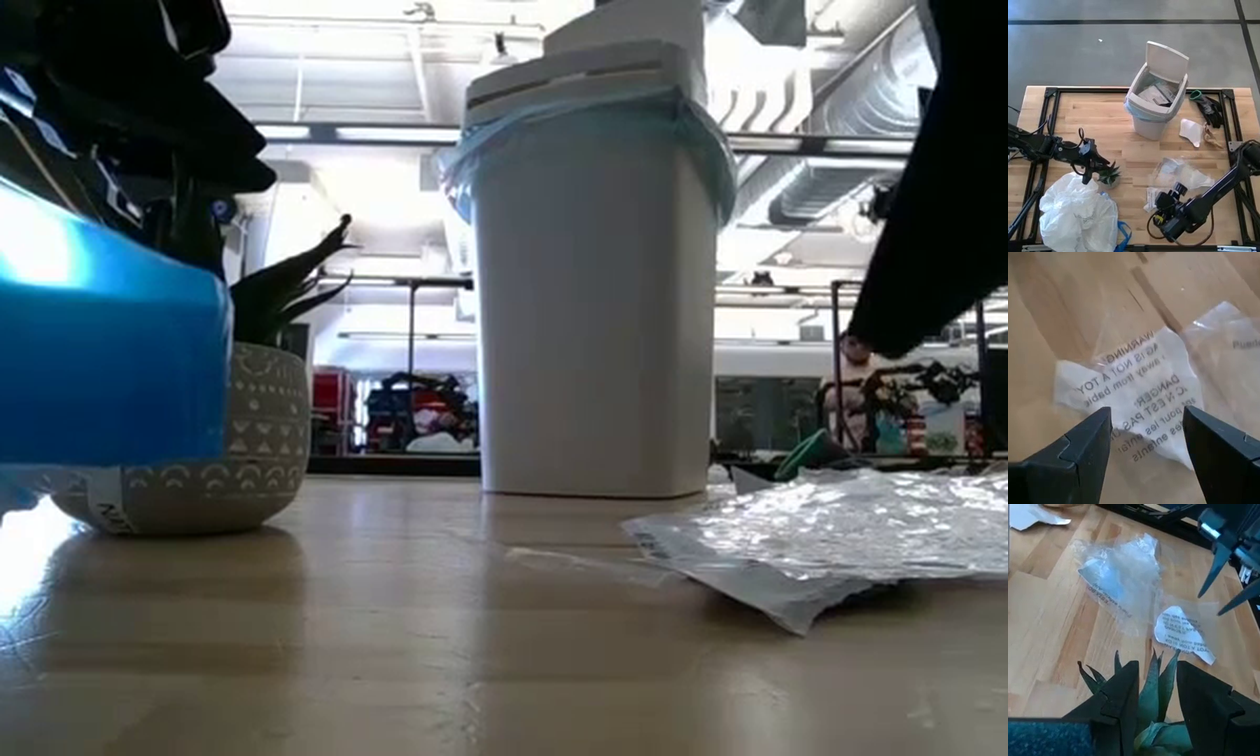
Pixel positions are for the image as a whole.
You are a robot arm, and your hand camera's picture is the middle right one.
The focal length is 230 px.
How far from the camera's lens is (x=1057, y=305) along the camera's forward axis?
18.2 centimetres

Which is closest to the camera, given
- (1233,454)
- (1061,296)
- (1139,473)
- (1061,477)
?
(1061,477)

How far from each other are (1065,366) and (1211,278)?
14.7 cm

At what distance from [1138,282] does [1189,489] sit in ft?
0.548

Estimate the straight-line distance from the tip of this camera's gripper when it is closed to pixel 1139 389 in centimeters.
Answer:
6.2

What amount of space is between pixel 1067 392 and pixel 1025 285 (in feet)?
0.318

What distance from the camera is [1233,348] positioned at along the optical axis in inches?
7.37

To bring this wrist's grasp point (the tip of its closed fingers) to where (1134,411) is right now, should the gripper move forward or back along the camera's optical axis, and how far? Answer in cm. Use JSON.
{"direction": "forward", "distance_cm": 5.6}

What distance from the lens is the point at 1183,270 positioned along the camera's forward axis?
201 mm

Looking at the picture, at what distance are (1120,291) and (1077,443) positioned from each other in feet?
0.502

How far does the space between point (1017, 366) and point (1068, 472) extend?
0.461 feet

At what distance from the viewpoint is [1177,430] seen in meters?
0.165

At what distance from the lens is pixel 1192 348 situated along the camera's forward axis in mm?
184

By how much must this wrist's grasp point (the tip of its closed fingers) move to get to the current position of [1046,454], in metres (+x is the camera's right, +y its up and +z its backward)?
(-0.031, -0.002, 0.049)

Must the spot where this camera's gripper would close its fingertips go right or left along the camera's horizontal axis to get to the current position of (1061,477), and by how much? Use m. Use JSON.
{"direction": "left", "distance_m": 0.022}

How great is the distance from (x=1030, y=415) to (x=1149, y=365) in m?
0.095

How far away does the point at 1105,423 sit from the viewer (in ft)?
0.285

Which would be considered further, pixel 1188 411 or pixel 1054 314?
pixel 1054 314

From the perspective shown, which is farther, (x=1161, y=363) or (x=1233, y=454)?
(x=1161, y=363)

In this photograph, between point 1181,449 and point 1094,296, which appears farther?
point 1094,296

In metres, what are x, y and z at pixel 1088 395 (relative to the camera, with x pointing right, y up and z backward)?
(-0.033, -0.013, -0.165)

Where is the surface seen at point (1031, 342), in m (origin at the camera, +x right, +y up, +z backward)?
(-0.079, 0.027, -0.172)

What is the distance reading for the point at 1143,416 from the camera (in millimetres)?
165

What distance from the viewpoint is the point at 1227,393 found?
0.178m

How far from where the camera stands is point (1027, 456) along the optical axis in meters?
0.154

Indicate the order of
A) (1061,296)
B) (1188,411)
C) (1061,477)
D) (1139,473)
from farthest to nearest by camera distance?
(1061,296)
(1139,473)
(1188,411)
(1061,477)

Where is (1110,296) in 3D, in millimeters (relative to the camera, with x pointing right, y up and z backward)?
(-20, 68, -188)
